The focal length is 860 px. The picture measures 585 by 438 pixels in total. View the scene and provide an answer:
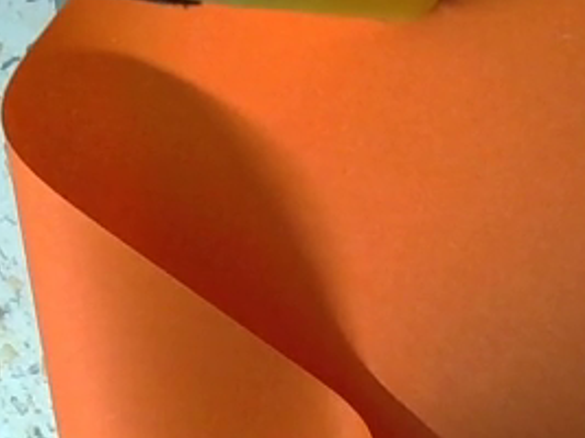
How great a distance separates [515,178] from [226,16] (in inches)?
1.60

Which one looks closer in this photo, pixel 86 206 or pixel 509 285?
pixel 509 285

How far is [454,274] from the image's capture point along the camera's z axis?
93 millimetres

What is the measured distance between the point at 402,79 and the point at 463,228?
0.059 ft

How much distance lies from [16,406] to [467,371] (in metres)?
0.068

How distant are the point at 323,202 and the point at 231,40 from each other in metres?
0.023

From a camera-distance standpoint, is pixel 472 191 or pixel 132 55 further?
pixel 132 55

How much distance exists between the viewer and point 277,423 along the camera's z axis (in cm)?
10.3

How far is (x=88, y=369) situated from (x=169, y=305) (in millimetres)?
14

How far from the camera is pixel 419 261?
0.095 meters

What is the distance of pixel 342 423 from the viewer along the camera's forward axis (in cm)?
10.0

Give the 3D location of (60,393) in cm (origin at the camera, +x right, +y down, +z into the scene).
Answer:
(-3.0, 2.3, 11.5)

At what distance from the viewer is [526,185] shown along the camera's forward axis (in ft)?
0.294

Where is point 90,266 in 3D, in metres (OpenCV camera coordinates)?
(-0.025, 0.006, 0.112)

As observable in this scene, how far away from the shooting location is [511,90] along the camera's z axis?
0.296 feet

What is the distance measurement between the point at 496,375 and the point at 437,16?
0.040m

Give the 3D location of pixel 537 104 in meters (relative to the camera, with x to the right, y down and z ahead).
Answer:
(0.026, -0.012, 0.089)

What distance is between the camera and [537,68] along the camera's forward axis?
0.089 meters

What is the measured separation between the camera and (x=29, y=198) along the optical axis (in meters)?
0.117

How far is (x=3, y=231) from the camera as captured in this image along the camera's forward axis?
0.126 m
